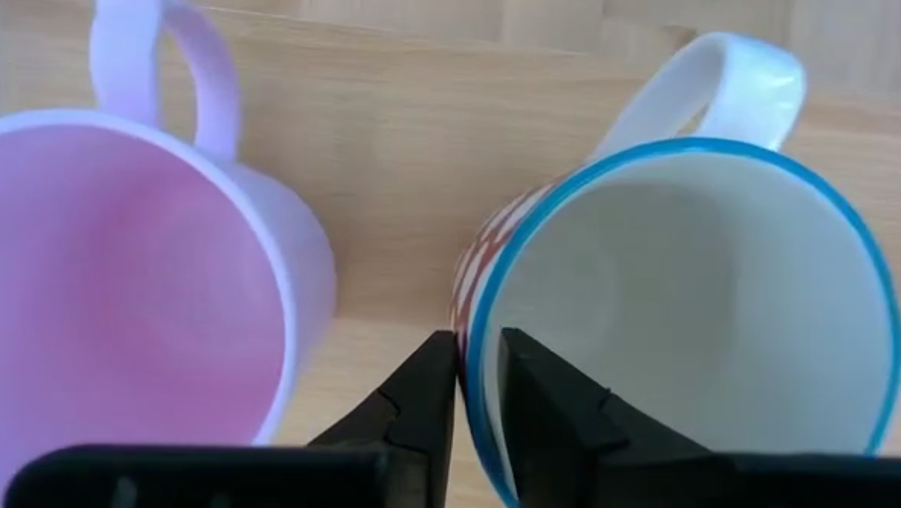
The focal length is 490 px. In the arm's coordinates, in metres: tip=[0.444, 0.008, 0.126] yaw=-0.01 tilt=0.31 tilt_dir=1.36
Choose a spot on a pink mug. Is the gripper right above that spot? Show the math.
Pink mug: pixel (96, 292)
Spot straight below the gripper: (446, 305)
Offset right in the image ~ -0.109 m
Offset up in the image ~ 0.010 m
Image right, in the arm's axes = (cos(yaw), sin(yaw)) = (cos(-0.01), sin(-0.01)) = (1.000, -0.010)
Image up, in the arm's axes = (-sin(yaw), cos(yaw)) = (0.010, 1.000)
Move = offset right * image right + offset up * image up = -0.109 * (1.000, -0.010) + 0.010 * (0.010, 1.000) = (-0.109, 0.011) m
Target = tip + move = (0.444, 0.008) + (-0.109, 0.011) = (0.335, 0.019) m
Distance to move = sqrt((-0.109)**2 + 0.011**2) = 0.110 m
Lined up (within 0.02 m)? 0.110 >= 0.02, so no
